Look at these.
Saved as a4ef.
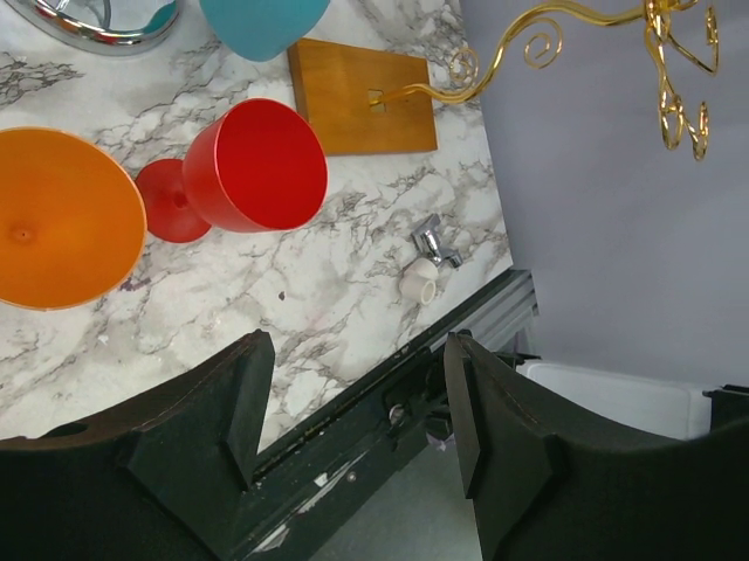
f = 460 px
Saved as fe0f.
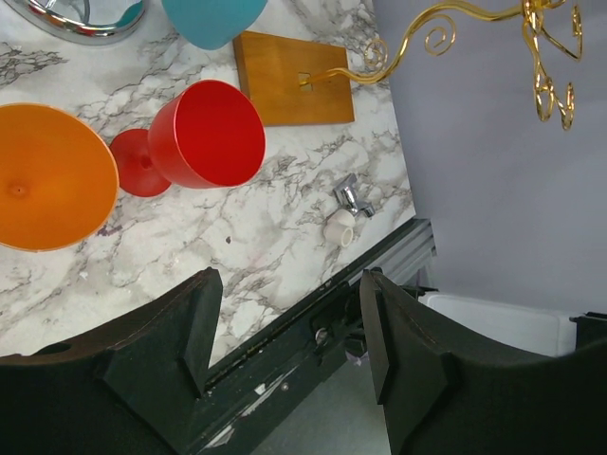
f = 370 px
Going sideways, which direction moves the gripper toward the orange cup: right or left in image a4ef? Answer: left
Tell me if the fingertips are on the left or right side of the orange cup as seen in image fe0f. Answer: right
